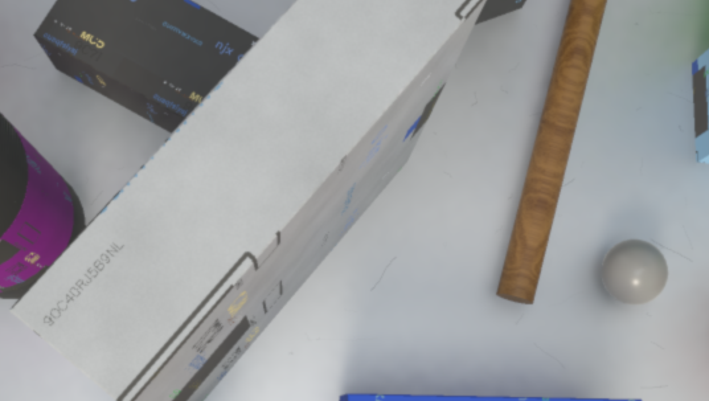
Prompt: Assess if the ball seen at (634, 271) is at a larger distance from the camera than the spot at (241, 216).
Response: Yes

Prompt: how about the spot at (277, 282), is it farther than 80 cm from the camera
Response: No

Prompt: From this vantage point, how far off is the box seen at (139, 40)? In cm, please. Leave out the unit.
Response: 64.7

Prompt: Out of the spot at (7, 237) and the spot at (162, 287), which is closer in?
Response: spot at (162, 287)

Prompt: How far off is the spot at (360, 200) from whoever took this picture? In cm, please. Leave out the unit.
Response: 60.6

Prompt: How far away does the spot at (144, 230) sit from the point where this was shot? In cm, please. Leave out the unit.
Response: 38.9

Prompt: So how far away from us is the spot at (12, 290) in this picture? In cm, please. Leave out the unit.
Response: 64.4

